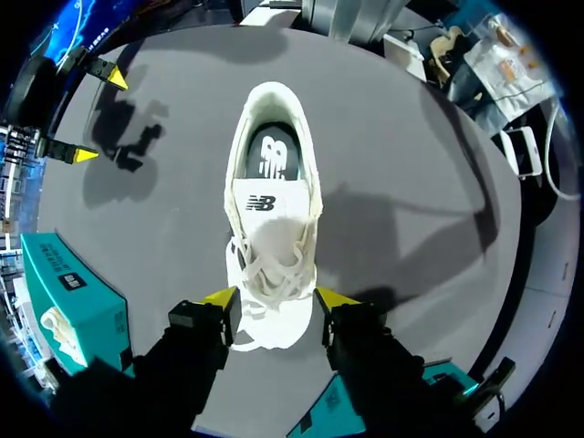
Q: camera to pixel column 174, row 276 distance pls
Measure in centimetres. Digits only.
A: 24.7
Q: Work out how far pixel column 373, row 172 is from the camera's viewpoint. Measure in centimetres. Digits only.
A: 25.6
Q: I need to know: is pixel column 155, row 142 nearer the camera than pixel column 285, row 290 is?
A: No.
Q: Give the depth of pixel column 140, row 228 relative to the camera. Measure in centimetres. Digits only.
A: 24.7
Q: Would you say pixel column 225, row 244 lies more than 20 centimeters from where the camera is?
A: Yes.
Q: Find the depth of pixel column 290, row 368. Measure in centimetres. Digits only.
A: 24.6
